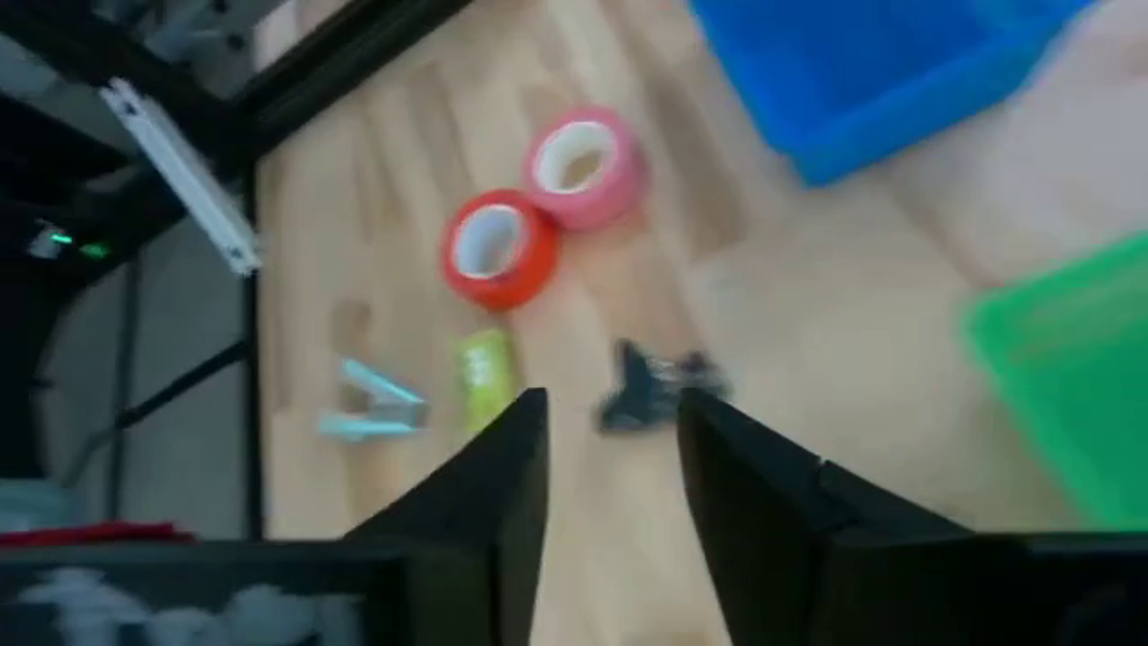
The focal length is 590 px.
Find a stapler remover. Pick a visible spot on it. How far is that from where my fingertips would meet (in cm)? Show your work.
Where the fingertips would meet: pixel (628, 420), depth ≈ 10.9 cm
Stapler remover: pixel (657, 386), depth ≈ 25.2 cm
Ahead = object depth - fingertip depth = 25.2 - 10.9 = 14.3 cm
Right of the fingertips ≈ 2.6 cm
Down from the fingertips ≈ 1.0 cm
Distance = √(ahead² + right² + down²) = √(14.3² + 2.6² + 1.0²) = 14.6 cm
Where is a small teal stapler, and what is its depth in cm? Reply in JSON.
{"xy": [373, 399], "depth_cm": 32.0}
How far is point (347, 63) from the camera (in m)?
0.44
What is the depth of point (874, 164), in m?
0.25
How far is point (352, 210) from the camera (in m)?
0.40
